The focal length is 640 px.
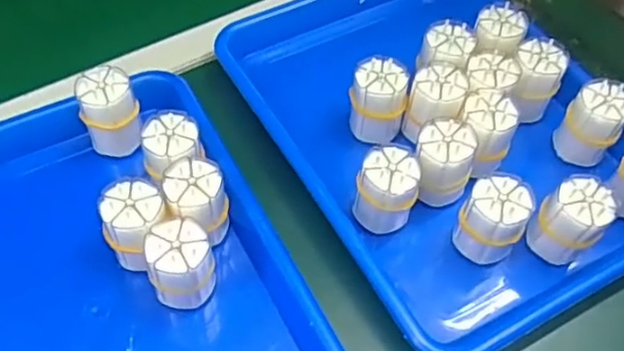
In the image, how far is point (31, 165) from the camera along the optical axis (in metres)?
0.481

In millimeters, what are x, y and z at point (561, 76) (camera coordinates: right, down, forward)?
(185, -73, 480)

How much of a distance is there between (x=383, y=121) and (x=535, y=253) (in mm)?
144

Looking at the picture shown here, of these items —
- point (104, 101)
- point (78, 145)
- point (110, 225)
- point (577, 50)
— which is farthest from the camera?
point (577, 50)

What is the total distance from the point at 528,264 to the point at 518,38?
0.569 feet

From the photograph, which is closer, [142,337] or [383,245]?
[142,337]

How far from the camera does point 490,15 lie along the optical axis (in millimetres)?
504

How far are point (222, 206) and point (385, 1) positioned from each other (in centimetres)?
27.9

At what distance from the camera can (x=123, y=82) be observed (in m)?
0.451

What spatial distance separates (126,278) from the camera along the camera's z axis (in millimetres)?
428

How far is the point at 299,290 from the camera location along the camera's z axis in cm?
40.4

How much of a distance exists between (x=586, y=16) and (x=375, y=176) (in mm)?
284

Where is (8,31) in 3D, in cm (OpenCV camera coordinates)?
(-37.5, -17.8, 78.5)

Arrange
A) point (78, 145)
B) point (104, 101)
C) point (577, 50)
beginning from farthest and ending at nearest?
point (577, 50) > point (78, 145) > point (104, 101)

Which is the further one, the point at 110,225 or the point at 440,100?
the point at 440,100

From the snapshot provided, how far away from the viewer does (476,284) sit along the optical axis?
0.437 meters

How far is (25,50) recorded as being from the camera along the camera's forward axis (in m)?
0.807

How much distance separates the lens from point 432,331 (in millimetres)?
413

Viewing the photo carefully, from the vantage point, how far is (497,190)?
0.404m

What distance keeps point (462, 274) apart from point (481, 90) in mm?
131

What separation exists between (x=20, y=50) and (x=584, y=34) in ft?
2.144

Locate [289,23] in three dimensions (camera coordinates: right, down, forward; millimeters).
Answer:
(-20, -131, 559)

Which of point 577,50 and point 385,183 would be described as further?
point 577,50
